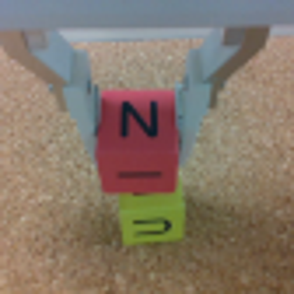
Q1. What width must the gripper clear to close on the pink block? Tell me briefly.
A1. Edge to edge, the pink block spans 1.4 inches.

